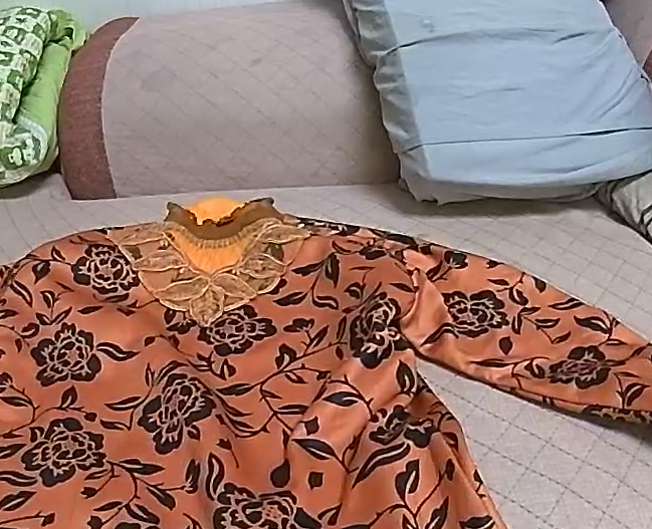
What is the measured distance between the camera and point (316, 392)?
0.488 metres

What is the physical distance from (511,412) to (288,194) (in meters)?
0.469

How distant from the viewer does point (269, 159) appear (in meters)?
0.839

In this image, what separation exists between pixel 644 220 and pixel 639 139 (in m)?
0.107

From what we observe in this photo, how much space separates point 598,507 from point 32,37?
39.05 inches

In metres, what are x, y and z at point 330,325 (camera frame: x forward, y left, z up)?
(0.546, -0.004, -0.054)

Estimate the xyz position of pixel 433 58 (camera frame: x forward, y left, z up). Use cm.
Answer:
(69.7, -12.9, 24.5)

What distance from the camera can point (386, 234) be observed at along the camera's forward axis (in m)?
0.676

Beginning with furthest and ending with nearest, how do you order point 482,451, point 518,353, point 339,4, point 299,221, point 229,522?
point 339,4 → point 299,221 → point 518,353 → point 482,451 → point 229,522

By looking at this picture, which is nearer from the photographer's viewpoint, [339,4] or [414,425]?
[414,425]

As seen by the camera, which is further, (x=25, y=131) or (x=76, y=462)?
(x=25, y=131)

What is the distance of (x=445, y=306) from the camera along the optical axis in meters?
0.551

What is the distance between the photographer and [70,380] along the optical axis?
1.641 ft

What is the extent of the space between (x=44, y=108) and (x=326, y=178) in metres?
0.436

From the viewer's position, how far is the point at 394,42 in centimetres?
70.6

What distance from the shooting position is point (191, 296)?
602 millimetres

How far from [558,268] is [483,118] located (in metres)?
0.190

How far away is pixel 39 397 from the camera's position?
19.01 inches

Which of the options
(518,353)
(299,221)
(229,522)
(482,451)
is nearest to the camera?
(229,522)

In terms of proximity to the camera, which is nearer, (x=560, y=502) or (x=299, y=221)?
(x=560, y=502)

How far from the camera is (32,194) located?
0.857 metres

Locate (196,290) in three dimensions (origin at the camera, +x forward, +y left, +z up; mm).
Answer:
(609, 129, -25)

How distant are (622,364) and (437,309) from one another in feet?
0.565
